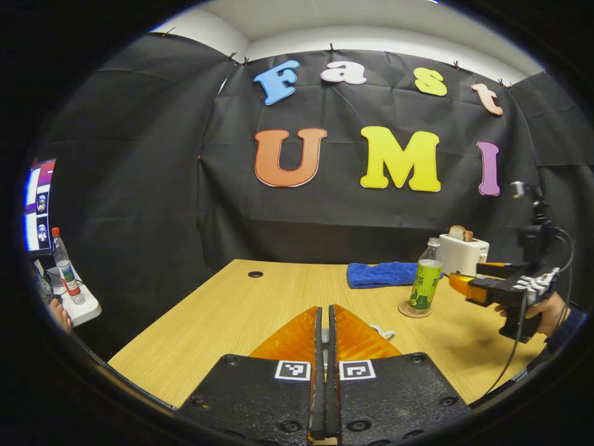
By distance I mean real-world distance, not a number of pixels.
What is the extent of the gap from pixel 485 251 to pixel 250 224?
894 millimetres

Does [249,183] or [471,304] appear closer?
[471,304]

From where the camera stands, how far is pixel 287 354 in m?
0.079

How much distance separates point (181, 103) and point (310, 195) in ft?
2.593

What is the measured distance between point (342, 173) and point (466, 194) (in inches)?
21.41

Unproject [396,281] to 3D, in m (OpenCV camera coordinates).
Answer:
(0.301, 0.204, 0.524)

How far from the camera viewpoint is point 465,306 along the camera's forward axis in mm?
326

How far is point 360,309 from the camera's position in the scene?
41.5 centimetres

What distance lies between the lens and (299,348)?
0.085m

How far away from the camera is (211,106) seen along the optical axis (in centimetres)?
80.3

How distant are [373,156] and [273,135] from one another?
0.438m

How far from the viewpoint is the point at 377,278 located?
0.543 m

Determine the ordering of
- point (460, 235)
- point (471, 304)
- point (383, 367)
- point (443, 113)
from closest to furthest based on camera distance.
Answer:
point (383, 367)
point (471, 304)
point (460, 235)
point (443, 113)

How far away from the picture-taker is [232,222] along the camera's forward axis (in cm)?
82.5

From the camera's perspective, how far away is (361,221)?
71.2cm

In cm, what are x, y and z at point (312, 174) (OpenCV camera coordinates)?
(5.6, -21.4, 75.3)

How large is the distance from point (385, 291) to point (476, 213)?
0.591 m

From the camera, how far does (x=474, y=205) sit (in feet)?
1.936

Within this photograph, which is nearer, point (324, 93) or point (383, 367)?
point (383, 367)

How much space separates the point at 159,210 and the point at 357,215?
767mm

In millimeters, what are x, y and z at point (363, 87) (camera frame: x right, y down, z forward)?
(285, -736, 691)

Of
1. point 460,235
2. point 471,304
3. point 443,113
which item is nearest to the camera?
point 471,304
